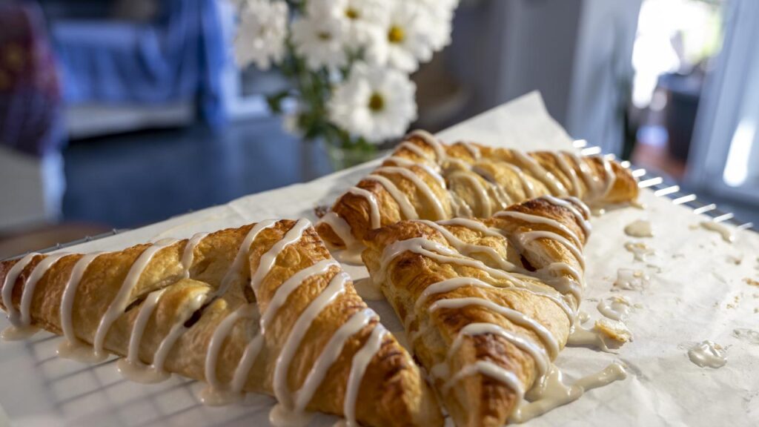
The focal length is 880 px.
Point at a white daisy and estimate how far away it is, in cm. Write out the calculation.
Pixel: (373, 103)
Edges: (327, 104), (414, 101)
Apparent size = √((414 − 327)² + (104 − 101)²) = 87 px
Real size ≈ 5.8 cm
Depth = focal length × real size ÷ apparent size = 880 × 5.8 ÷ 87 = 58.7 cm
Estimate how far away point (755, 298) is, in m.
0.52
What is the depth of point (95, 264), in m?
0.47
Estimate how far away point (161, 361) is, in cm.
44.5
